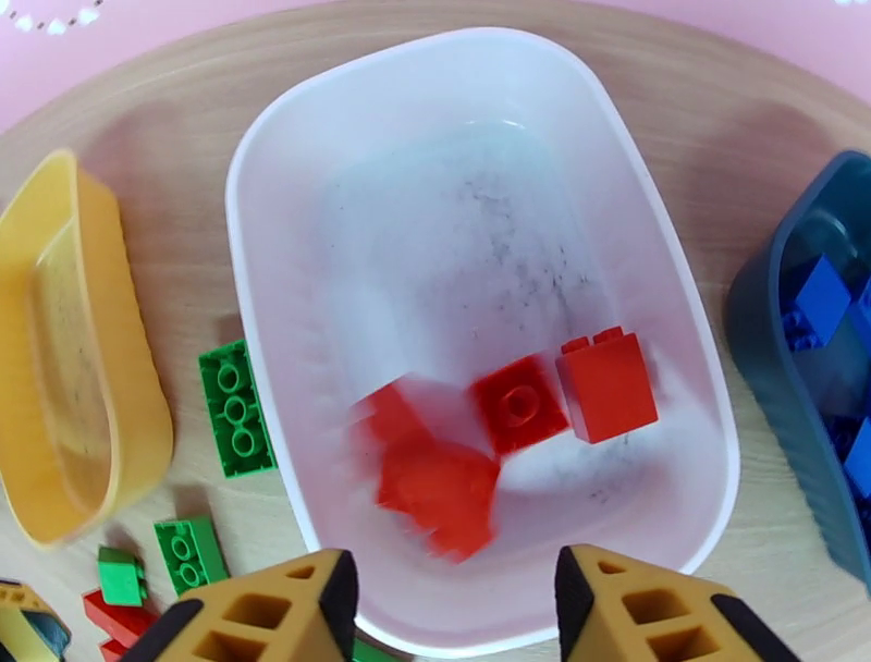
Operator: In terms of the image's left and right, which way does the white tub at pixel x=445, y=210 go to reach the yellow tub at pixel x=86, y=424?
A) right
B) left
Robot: B
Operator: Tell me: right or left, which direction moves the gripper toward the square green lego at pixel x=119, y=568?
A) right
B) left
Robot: B
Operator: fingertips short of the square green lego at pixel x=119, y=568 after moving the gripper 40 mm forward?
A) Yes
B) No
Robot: A
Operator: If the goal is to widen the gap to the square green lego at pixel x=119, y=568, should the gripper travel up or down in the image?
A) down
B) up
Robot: B
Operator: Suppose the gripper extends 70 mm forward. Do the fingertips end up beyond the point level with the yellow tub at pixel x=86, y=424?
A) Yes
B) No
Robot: B
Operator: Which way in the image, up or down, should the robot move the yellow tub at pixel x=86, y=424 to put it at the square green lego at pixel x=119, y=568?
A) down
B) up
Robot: A
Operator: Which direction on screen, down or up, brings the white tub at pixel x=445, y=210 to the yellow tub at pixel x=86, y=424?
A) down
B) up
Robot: A
